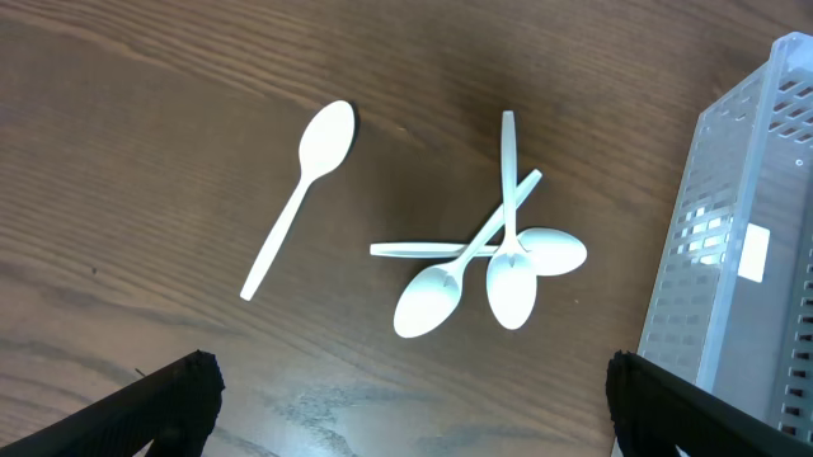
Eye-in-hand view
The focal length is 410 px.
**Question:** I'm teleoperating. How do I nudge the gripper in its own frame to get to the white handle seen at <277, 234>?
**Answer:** 102 millimeters to the left, 72 millimeters down and 213 millimeters forward

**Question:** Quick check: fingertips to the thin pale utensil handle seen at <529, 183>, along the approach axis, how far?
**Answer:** 242 millimeters

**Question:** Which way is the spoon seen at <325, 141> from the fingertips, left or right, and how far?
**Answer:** 65 millimeters to the left

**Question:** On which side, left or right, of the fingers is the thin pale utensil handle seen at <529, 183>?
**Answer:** right

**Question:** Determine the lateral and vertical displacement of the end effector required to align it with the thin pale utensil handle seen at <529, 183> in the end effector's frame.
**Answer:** 96 millimeters to the right and 40 millimeters down

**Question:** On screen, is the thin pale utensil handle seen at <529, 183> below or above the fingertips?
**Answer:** above

